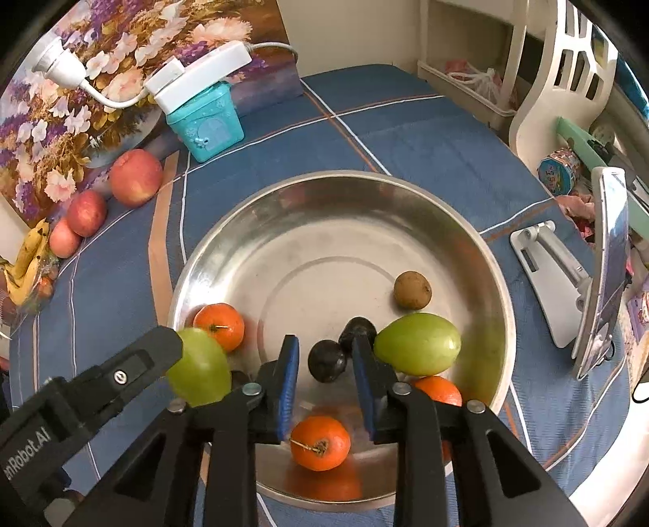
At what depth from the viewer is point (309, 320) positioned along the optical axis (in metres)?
0.177

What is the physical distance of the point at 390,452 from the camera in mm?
129

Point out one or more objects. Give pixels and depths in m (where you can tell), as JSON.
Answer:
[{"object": "phone stand", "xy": [568, 279]}, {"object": "brown fruit", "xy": [412, 290], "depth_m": 0.151}, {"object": "dark plum", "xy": [326, 360], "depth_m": 0.142}, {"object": "steel bowl", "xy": [284, 227], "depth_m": 0.199}]

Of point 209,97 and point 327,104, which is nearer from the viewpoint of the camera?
point 209,97

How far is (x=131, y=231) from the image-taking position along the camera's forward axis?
240 millimetres

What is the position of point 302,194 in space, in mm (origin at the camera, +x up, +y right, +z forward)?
(67, -17, 189)

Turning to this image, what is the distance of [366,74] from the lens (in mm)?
322

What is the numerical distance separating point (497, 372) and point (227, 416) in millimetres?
145

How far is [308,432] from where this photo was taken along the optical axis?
0.123 metres

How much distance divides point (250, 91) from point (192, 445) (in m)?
0.393

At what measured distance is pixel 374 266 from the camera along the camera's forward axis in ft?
0.608

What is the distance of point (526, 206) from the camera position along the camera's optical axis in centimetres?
18.4

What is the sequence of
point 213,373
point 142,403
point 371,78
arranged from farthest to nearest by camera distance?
point 371,78
point 142,403
point 213,373

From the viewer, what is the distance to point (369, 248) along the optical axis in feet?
0.623

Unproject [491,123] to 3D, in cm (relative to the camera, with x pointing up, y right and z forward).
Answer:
(24.9, 27.0, 27.4)

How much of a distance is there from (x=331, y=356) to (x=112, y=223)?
35.7cm

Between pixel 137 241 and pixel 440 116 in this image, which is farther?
pixel 440 116

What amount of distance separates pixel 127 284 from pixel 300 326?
0.201 meters
